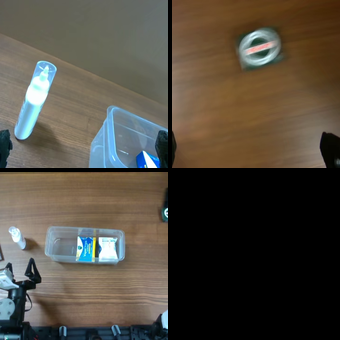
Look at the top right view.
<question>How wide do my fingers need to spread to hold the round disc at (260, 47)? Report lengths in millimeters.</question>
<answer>57 millimeters</answer>
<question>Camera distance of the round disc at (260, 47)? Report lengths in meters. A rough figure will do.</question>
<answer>0.26 meters</answer>
